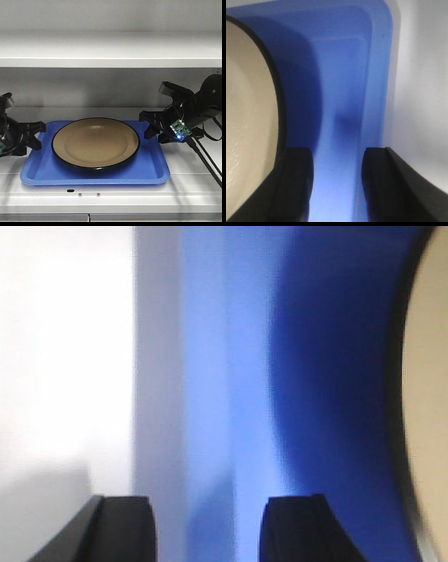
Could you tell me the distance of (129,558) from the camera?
86mm

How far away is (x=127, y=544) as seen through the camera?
9.0 cm

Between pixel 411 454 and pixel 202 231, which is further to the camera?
pixel 202 231

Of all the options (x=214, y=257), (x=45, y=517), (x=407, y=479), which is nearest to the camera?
(x=407, y=479)

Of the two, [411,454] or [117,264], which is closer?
[411,454]

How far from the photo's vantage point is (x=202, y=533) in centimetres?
18.0

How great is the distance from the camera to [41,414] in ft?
0.553

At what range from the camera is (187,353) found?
194 mm

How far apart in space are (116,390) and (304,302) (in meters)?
0.084

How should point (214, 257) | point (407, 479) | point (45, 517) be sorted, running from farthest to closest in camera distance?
point (214, 257) → point (45, 517) → point (407, 479)

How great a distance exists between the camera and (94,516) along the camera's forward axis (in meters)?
0.098

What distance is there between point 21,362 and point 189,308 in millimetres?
62

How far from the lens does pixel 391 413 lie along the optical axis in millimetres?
140

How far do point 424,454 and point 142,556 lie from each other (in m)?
0.099

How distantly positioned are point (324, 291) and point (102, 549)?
0.157 metres

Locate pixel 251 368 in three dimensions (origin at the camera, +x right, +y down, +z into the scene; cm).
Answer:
(1.0, -1.0, 19.8)

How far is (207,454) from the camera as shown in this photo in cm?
18.9

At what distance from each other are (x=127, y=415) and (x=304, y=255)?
99 mm

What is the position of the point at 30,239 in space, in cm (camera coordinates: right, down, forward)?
(-6.6, -5.3, 18.2)

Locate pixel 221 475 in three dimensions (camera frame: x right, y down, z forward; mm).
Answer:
(-1, 29, 188)

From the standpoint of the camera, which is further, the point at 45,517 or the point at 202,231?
the point at 202,231

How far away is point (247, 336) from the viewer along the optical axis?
201 millimetres

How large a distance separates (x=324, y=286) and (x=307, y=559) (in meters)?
0.152
